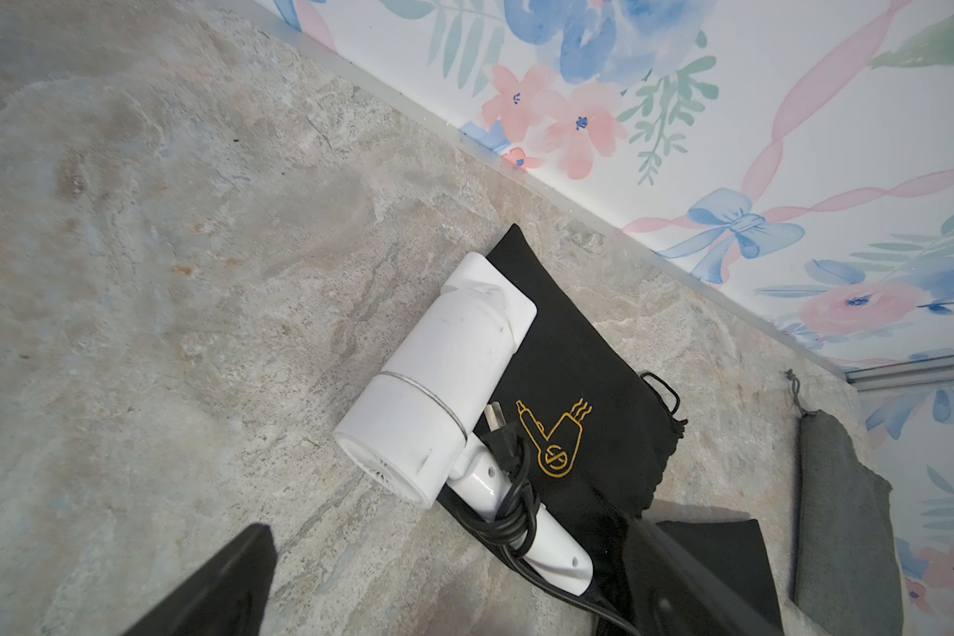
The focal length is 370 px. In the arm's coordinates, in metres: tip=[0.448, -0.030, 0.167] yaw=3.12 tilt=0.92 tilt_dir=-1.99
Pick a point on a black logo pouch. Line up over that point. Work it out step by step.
Black logo pouch: pixel (587, 392)
Spot straight below the gripper: (340, 502)
Error right in the image ~ 0.205 m
Error up in the image ~ 0.077 m
Image right, in the arm's axes = (cos(yaw), sin(yaw)) = (cos(3.12), sin(3.12)) = (-1.000, 0.022)
Image up, in the arm's axes = (-sin(yaw), cos(yaw)) = (-0.022, -1.000)
Move = error right * image right + error up * image up = 0.205 * (-1.000, 0.022) + 0.077 * (-0.022, -1.000) = (-0.207, -0.072) m
Target = tip + move = (0.448, -0.030) + (-0.207, -0.072) = (0.241, -0.102) m
Length of the move = sqrt((-0.207)**2 + (-0.072)**2) = 0.219 m
Lined up already (within 0.02 m)? 0.219 >= 0.02, so no
